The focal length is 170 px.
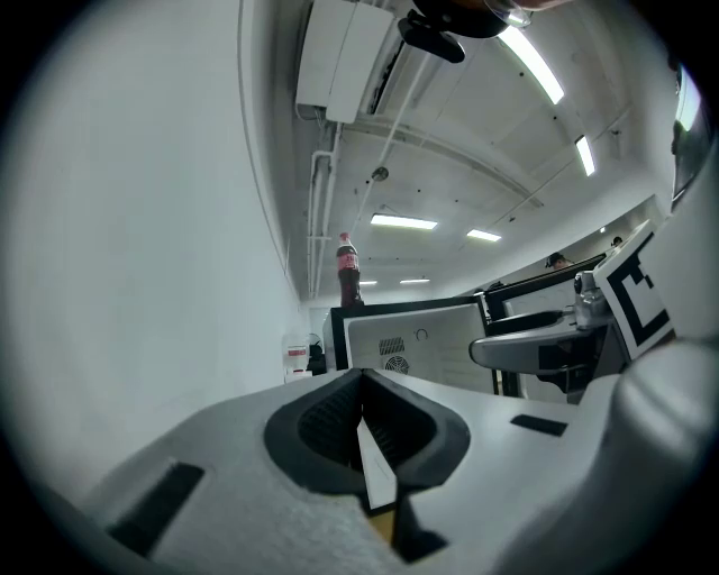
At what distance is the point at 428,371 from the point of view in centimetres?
52.7

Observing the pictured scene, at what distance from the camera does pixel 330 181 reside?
164.4 centimetres

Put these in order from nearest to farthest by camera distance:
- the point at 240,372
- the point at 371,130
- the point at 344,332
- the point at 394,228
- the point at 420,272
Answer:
1. the point at 344,332
2. the point at 240,372
3. the point at 371,130
4. the point at 394,228
5. the point at 420,272

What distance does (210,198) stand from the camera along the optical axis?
42.6cm

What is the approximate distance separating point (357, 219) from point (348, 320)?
2575 millimetres

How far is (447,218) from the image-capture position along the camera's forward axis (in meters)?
3.76

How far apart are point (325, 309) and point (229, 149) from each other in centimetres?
574.2

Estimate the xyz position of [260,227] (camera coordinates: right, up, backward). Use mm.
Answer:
(-711, 427, -1073)

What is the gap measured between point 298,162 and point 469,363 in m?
2.86

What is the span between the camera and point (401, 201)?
3.18 m

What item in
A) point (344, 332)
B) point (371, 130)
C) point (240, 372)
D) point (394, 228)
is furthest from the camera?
point (394, 228)

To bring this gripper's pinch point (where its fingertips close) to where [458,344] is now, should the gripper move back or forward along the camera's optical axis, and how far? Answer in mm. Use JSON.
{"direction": "forward", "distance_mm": 360}

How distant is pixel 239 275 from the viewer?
736 millimetres

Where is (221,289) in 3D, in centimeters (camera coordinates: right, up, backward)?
(-53.4, -0.8, -55.1)

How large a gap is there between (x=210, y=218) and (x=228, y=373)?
0.58m

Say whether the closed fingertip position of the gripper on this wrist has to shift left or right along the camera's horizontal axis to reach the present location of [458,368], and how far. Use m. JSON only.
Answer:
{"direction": "right", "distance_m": 0.306}

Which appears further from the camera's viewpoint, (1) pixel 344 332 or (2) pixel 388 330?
(2) pixel 388 330

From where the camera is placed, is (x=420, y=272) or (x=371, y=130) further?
(x=420, y=272)

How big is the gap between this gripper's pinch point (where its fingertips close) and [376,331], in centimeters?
42.6

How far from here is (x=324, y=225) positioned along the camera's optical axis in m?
2.32

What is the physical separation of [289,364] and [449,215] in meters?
4.39

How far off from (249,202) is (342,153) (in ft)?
6.38

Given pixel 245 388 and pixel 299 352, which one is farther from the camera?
pixel 299 352

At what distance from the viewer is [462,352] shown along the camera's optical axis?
45.5 cm

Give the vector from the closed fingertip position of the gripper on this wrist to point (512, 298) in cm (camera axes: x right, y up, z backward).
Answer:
(37.8, 2.6, -23.3)

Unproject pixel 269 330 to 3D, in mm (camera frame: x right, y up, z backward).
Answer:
(-747, -359, -1276)

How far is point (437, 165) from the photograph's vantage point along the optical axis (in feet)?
7.65
